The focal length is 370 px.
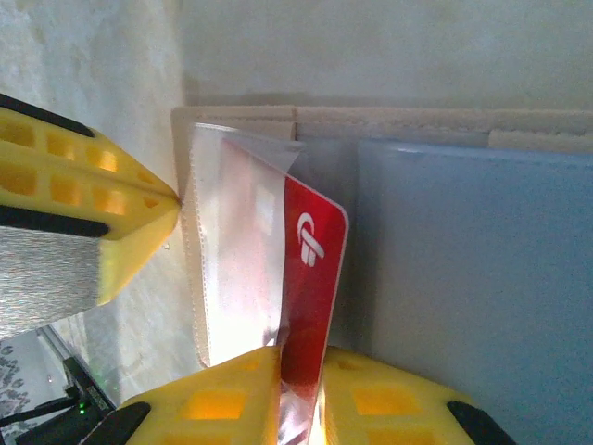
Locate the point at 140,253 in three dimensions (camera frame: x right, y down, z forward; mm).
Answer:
(-51, 9, 118)

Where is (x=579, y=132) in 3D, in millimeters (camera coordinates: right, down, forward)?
(42, -14, 54)

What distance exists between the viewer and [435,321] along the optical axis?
0.232ft

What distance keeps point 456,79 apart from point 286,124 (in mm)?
43

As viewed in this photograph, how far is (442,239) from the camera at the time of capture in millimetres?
66

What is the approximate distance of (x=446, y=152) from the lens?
0.06 m

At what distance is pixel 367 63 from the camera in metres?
0.07

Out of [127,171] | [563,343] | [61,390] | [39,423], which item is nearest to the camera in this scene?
[563,343]

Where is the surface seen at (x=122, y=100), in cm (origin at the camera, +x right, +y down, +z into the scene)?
(-7.6, -5.5, 15.8)

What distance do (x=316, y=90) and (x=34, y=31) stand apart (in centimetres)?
22.9

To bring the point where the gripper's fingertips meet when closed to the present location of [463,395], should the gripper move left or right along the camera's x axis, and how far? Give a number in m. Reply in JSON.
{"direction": "right", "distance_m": 0.030}

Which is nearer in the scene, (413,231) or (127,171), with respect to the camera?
(413,231)

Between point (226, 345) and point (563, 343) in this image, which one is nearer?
point (563, 343)

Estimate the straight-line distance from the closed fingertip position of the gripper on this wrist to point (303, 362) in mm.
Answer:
13

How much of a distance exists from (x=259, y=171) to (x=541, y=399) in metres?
0.08

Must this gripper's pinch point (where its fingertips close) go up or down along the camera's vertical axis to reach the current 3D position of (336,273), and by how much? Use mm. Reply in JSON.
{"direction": "up", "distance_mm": 27}

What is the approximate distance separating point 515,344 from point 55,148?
0.13 meters

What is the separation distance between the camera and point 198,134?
0.12m

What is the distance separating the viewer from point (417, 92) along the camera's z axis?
0.227 ft

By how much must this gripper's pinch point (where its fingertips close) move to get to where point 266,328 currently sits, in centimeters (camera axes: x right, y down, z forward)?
(-1.0, -0.5, 1.5)

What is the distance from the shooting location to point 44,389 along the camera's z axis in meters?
0.58

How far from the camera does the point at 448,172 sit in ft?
0.21

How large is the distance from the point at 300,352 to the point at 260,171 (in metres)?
0.05

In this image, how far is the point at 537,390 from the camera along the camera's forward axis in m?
0.06

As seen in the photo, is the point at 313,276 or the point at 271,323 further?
the point at 271,323

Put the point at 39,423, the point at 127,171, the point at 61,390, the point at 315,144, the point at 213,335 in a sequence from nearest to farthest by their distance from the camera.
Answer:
the point at 315,144
the point at 127,171
the point at 213,335
the point at 39,423
the point at 61,390

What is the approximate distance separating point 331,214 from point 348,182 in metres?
0.02
